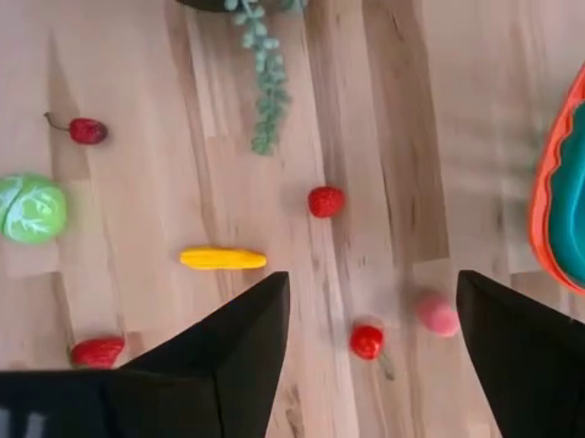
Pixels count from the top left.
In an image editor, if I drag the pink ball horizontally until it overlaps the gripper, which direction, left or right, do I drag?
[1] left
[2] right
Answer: [1]
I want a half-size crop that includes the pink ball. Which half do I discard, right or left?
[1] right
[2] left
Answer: [2]
